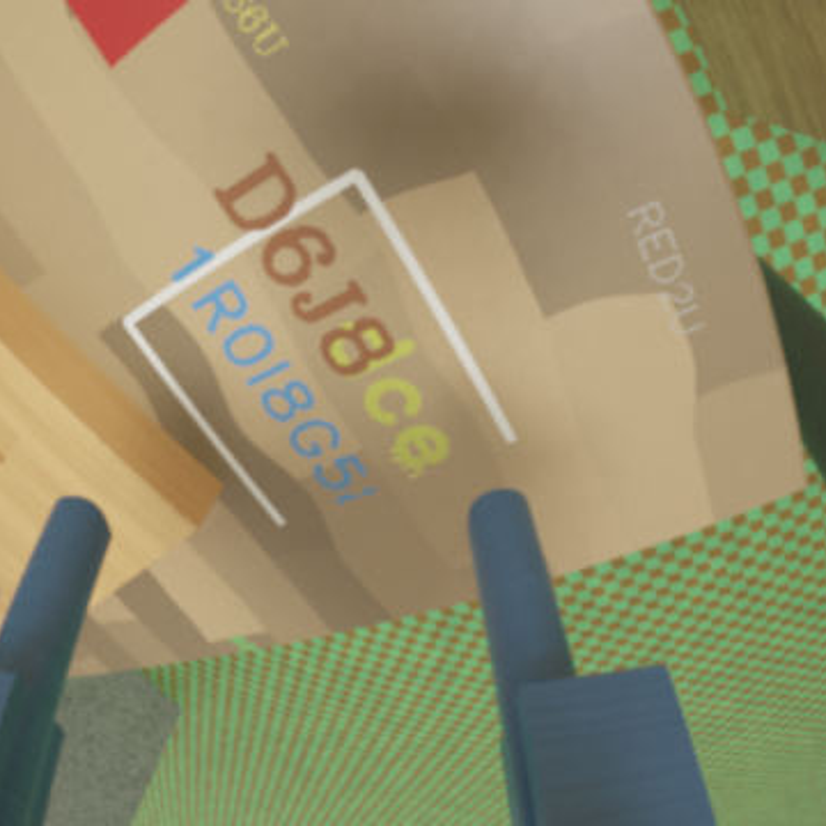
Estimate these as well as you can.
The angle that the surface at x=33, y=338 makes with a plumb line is 0°.
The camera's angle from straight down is 33°.
